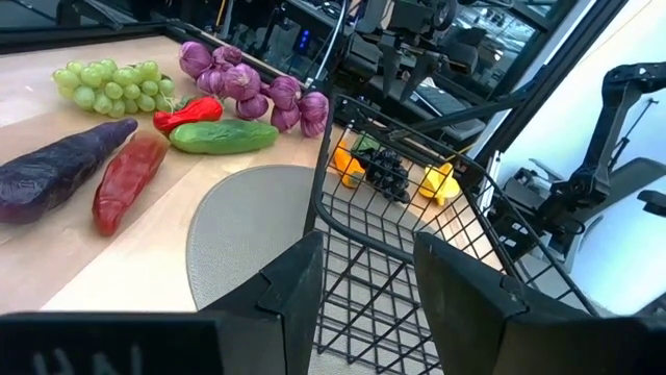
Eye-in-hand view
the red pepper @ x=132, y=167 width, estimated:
3.4 cm
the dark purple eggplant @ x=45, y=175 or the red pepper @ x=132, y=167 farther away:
the red pepper
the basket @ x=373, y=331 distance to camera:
31.7 cm
